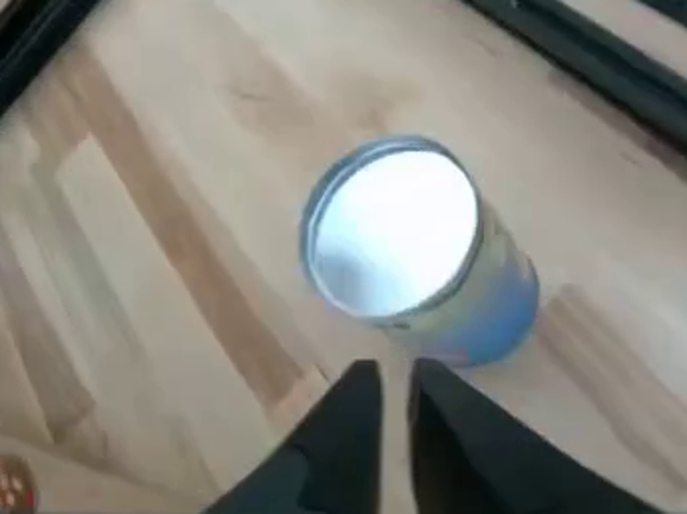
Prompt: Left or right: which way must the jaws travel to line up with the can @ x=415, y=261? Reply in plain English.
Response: To bring the tool in line with the can @ x=415, y=261, nudge it right.

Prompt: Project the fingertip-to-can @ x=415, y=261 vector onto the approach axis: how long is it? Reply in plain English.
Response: To be level with the can @ x=415, y=261, the gripper must still advance 11 centimetres.

